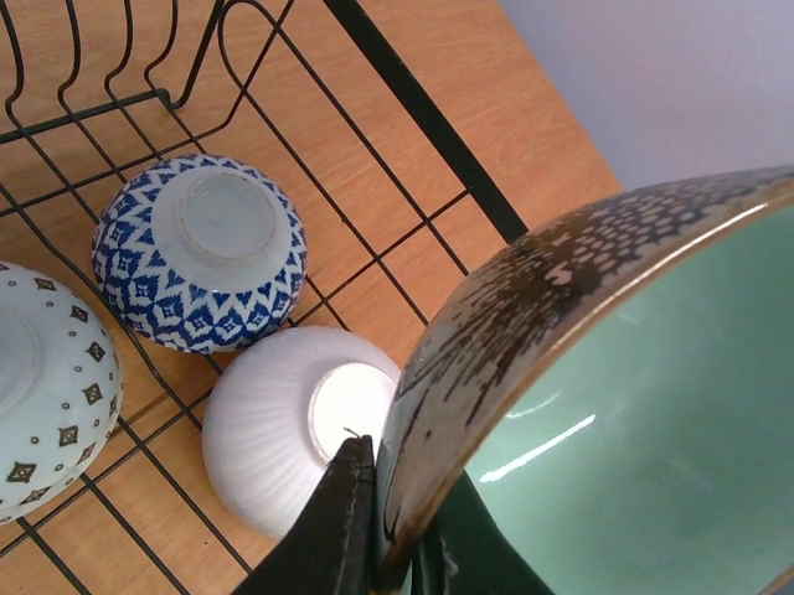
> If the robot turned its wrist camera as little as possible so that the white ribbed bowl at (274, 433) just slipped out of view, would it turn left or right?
Right.
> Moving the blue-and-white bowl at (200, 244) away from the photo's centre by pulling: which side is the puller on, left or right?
Left.
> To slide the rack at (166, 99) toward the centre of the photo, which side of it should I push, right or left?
Left.
